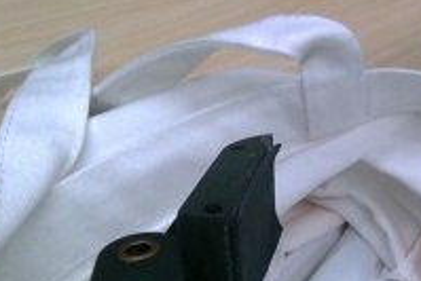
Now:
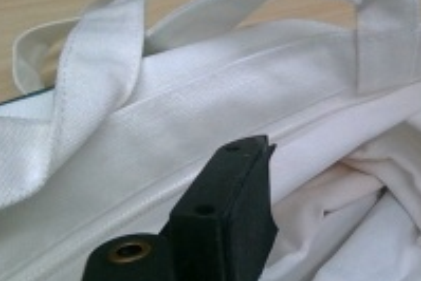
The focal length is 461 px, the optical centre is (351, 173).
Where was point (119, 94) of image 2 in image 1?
[62, 163]
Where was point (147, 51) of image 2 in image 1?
[93, 111]
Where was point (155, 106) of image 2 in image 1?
[101, 172]
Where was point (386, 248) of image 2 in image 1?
out of view
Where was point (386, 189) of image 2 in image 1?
[347, 224]
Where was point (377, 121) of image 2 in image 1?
[331, 163]
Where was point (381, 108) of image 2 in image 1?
[335, 151]
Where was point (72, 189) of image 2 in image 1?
[17, 265]
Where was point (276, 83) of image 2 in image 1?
[225, 137]
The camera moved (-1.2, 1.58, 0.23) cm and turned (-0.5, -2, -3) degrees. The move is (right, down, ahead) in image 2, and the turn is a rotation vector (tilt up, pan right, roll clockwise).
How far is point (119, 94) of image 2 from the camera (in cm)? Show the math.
Match in image 1: (62, 163)
Lens distortion: small
Without the rotation = (62, 163) rotated by (0.5, 2, 3) degrees = (85, 145)
Shift in y = 145 - 94 = 51 px
Pixels from centre = 145 - 173 = -28 px
Depth = (focal length * move down - pixels from centre * move ahead) / shift = (461 * 1.58 - (-28) * 0.23) / 51 = (728.38 - (-6.44)) / 51 = 734.82 / 51 = 14.4 cm
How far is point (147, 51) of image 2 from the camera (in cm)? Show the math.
Match in image 1: (93, 111)
Lens distortion: small
Without the rotation = (93, 111) rotated by (0.5, 2, 3) degrees = (117, 95)
Shift in y = 95 - 51 = 44 px
Pixels from centre = 95 - 173 = -78 px
Depth = (focal length * move down - pixels from centre * move ahead) / shift = (461 * 1.58 - (-78) * 0.23) / 44 = (728.38 - (-17.94)) / 44 = 746.32 / 44 = 17.0 cm
